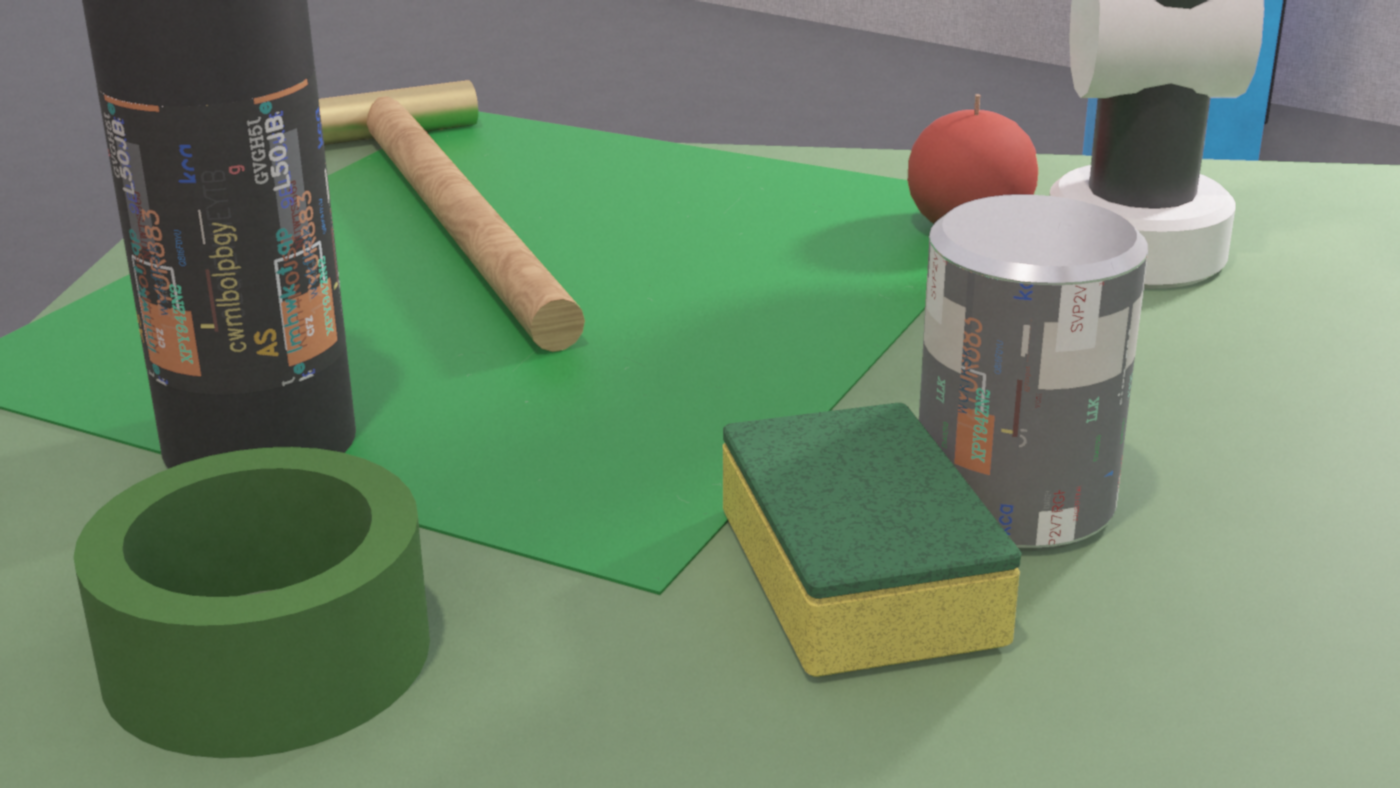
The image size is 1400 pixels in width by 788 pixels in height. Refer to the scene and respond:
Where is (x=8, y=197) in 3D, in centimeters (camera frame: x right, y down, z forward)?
(-117.9, -33.5, 288.4)

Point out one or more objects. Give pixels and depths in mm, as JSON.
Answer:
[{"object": "sponge", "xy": [867, 539], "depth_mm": 540}]

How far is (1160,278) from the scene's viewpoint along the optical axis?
80.1 cm

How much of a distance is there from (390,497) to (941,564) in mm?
177

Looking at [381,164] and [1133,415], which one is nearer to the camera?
[1133,415]

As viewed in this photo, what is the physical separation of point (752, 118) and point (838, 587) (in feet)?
9.127

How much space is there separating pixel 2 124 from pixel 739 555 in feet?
9.888

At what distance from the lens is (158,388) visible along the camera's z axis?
0.637 metres

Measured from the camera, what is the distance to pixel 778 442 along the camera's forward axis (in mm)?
598

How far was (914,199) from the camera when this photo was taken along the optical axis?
0.857 m

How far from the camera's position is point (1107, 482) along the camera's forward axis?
59.9 cm

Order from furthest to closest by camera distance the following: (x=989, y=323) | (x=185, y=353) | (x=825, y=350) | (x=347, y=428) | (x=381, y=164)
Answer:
(x=381, y=164)
(x=825, y=350)
(x=347, y=428)
(x=185, y=353)
(x=989, y=323)

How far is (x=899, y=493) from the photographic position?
566 mm

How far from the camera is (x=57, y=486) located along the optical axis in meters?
0.648

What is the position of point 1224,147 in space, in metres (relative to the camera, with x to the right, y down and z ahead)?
(0.671, -0.315, 2.165)

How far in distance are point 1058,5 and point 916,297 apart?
287.1cm

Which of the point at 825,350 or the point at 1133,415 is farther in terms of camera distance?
the point at 825,350

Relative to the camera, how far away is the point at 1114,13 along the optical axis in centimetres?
75.7
